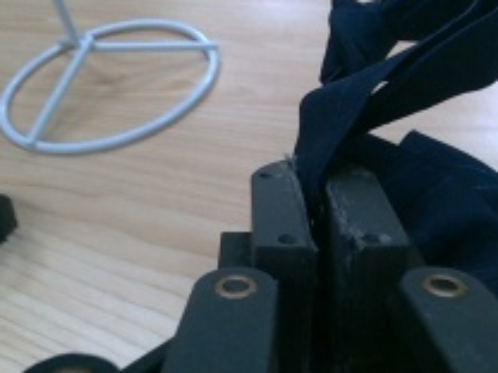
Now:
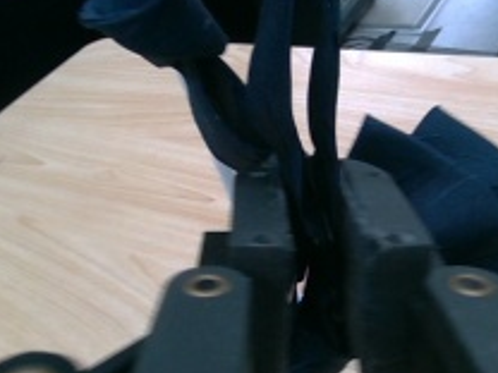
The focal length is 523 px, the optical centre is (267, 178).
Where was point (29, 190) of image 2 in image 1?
out of view
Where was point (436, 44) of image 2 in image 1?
hidden
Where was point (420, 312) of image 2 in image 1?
on the gripper
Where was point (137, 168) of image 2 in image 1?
out of view
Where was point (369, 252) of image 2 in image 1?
on the gripper
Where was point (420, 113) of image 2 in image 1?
out of view
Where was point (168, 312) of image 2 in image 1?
on the gripper
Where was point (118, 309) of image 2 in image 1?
out of view
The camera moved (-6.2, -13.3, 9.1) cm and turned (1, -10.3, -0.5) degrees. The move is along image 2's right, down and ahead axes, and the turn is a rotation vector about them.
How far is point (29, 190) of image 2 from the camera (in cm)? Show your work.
Same point in image 1: out of view, so can't triangulate
Depth ~ 40.7 cm
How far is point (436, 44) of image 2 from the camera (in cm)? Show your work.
Same point in image 1: hidden, so can't triangulate
Depth ~ 160.5 cm
